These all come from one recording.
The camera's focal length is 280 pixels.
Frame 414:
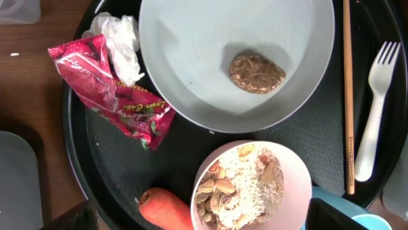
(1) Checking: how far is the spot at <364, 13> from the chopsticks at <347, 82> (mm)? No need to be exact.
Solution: Around 76 mm, point to point.
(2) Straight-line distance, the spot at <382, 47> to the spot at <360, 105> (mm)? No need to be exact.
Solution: Approximately 67 mm.
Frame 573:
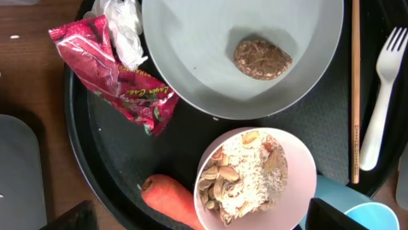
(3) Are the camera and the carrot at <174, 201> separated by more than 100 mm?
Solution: yes
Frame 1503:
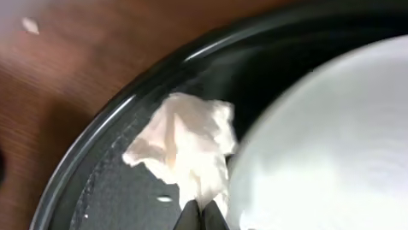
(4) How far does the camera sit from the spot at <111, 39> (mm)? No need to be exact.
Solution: Maybe 132 mm.
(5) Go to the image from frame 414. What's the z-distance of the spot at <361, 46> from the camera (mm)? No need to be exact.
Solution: It's roughly 302 mm from the lens.
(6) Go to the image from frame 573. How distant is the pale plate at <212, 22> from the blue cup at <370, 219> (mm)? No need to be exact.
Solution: ~247 mm
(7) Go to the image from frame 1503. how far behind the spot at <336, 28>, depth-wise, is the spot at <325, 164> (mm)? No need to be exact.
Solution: Looks like 25 mm.
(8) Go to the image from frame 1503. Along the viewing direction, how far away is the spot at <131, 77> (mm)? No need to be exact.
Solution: Somewhere near 140 mm.
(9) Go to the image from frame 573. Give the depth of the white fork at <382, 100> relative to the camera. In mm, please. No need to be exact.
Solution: The white fork at <382, 100> sits about 305 mm away.
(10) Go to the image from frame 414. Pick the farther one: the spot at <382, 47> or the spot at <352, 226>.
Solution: It would be the spot at <382, 47>.
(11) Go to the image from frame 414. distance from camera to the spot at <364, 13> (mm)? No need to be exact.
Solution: I'd estimate 295 mm.
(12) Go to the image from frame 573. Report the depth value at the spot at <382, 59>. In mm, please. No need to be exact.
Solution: Somewhere near 298 mm.
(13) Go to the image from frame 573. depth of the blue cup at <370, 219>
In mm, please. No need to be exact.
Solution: Estimated at 272 mm.
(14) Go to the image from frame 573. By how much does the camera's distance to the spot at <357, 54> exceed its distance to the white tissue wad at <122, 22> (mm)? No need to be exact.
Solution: The spot at <357, 54> is farther by 72 mm.
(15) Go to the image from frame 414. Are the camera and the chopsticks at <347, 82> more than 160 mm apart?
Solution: yes
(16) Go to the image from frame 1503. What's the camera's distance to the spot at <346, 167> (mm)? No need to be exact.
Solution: Maybe 161 mm.
